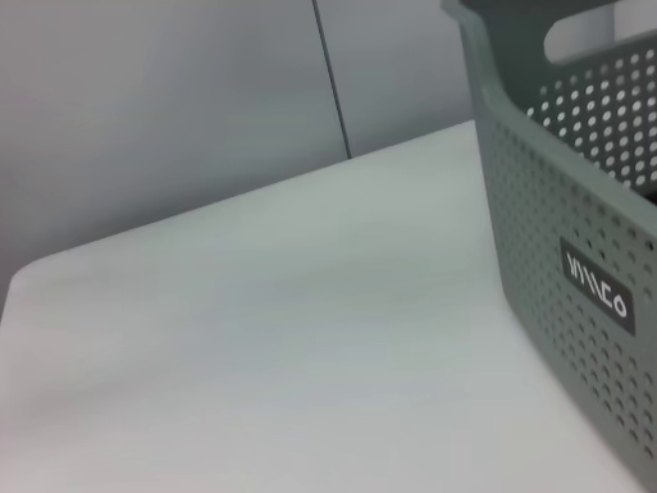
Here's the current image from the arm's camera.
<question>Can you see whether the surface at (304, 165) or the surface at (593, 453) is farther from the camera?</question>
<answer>the surface at (304, 165)</answer>
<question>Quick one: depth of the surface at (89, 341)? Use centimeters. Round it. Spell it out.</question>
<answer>fifty-six centimetres</answer>
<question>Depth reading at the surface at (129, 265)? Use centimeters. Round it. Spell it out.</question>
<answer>sixty-four centimetres</answer>
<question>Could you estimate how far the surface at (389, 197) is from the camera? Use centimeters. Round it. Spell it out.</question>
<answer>sixty-three centimetres</answer>
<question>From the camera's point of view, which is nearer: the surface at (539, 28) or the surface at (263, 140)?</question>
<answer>the surface at (539, 28)</answer>
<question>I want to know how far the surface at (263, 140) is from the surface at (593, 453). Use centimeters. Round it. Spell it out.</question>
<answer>forty-three centimetres</answer>
